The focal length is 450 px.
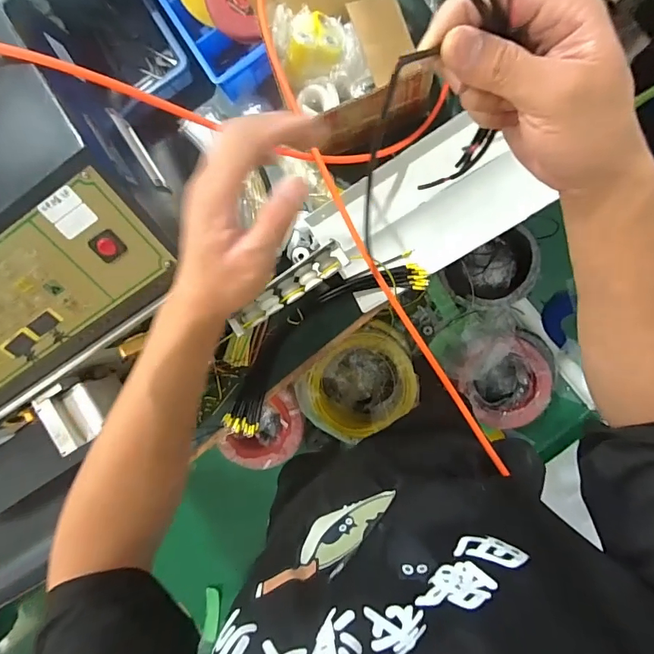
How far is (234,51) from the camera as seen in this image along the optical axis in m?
0.730

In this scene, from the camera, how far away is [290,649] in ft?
0.982

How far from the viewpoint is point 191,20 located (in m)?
0.717

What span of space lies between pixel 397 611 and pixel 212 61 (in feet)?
2.616

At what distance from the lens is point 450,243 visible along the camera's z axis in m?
0.699

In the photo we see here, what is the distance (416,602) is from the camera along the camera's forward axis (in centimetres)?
29.6

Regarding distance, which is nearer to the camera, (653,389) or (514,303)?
(653,389)

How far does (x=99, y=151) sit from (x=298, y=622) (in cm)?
44.2

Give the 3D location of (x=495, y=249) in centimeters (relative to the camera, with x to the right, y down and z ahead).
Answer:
(48.2, -22.1, 128.3)

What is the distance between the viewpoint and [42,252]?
0.446 meters

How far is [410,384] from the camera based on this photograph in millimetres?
1331

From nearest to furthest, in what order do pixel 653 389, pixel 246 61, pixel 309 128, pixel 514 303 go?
pixel 309 128 < pixel 653 389 < pixel 246 61 < pixel 514 303

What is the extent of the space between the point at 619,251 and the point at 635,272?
0.019m

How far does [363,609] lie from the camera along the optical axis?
29.3 cm

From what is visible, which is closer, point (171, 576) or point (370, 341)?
point (370, 341)

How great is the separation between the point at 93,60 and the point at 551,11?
0.841 metres

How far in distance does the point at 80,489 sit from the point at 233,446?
121.1 centimetres

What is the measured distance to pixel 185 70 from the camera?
2.433ft

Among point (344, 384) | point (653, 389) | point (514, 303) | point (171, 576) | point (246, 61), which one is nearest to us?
point (653, 389)

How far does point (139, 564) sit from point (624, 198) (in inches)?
17.09

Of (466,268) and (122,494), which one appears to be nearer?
(122,494)

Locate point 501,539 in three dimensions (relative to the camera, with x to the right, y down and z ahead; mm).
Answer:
(131, 160, 337)

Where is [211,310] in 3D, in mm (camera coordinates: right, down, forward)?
(-82, -12, 317)
